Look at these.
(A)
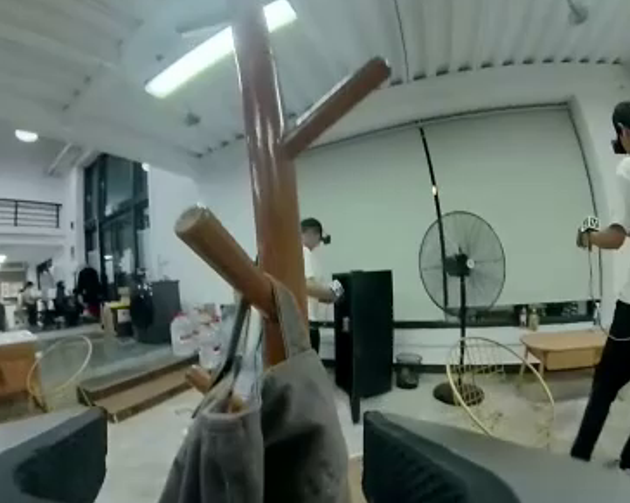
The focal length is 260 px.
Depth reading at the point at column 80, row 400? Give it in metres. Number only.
1.90
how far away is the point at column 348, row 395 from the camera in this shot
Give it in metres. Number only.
2.59
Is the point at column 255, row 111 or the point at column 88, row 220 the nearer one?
point at column 255, row 111
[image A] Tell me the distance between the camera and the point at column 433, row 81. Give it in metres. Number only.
3.43
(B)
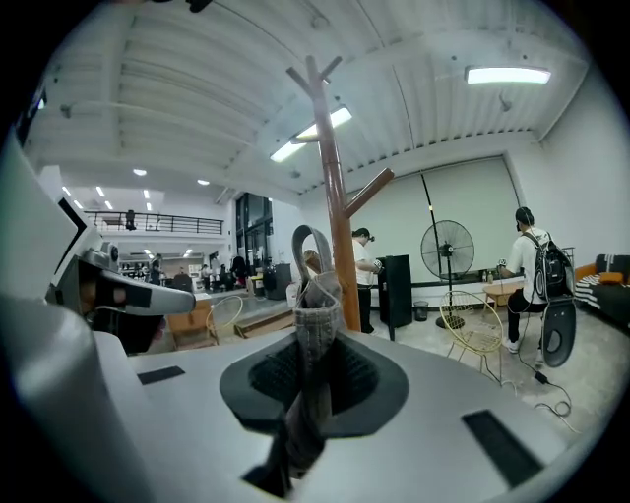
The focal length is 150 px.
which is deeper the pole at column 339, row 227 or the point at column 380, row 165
point at column 380, row 165
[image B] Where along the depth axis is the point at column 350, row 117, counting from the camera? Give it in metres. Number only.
1.57
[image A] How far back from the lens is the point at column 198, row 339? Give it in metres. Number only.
3.43
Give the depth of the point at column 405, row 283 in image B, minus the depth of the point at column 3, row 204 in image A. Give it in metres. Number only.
-0.44
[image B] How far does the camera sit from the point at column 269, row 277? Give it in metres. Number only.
4.34
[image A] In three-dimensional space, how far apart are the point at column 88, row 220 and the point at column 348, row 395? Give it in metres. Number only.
6.10
